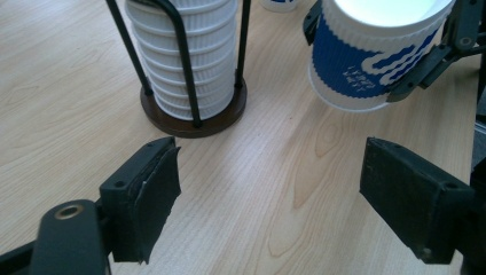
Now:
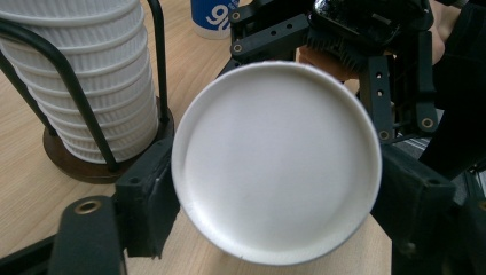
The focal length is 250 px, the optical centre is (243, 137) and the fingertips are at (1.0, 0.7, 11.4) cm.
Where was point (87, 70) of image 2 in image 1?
[193, 30]
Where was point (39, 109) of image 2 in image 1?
[141, 69]
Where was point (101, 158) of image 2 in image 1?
[188, 115]
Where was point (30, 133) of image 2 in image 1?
[128, 93]
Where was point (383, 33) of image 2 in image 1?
out of view
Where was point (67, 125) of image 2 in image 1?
[166, 82]
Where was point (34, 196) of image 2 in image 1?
[136, 143]
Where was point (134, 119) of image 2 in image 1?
[219, 80]
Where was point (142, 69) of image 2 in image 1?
[231, 32]
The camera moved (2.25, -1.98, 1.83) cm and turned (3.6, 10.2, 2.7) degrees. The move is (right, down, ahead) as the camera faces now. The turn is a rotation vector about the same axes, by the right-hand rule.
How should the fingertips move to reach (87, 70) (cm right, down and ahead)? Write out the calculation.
Same point in image 1: (193, 30)
Lens distortion: small
With the camera's turn undone = (193, 30) rotated by (-3.6, -10.2, -2.7) degrees = (141, 46)
Shift in x = 141 - 87 = 54 px
Pixels from centre = 141 - 243 = -102 px
Depth = (focal length · move right - pixels from centre · move ahead) / shift = (250 · 2.25 - (-102) · 1.83) / 54 = (562.5 - (-186.66)) / 54 = 749.16 / 54 = 13.9 cm
Right of the camera = (x - centre x) · depth / focal length = (87 - 243) · 13.9 / 250 = -8.7 cm
Down from the camera = (y - centre y) · depth / focal length = (70 - 137) · 13.9 / 250 = -3.7 cm
From the fingertips = (right, down, depth) - fingertips = (-8.7, -3.7, 13.9) - (1.0, 0.7, 11.4) = (-9.7, -4.4, 2.5) cm
Would closing now pinch that exact spot? no
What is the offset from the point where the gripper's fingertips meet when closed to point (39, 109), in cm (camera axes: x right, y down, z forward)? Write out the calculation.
Same point in image 1: (141, 69)
Lens distortion: small
With the camera's turn undone = (141, 69) rotated by (-3.6, -10.2, -2.7) degrees = (83, 86)
Shift in x = 83 - 39 = 44 px
Pixels from centre = 83 - 243 = -160 px
Depth = (focal length · move right - pixels from centre · move ahead) / shift = (250 · 2.25 - (-160) · 1.83) / 44 = (562.5 - (-292.8)) / 44 = 855.3 / 44 = 19.4 cm
Right of the camera ≈ -16.1 cm
Down from the camera ≈ -2.2 cm
From the fingertips = (right, down, depth) - fingertips = (-16.1, -2.2, 19.4) - (1.0, 0.7, 11.4) = (-17.1, -2.9, 8.0) cm
Would closing now pinch that exact spot? no
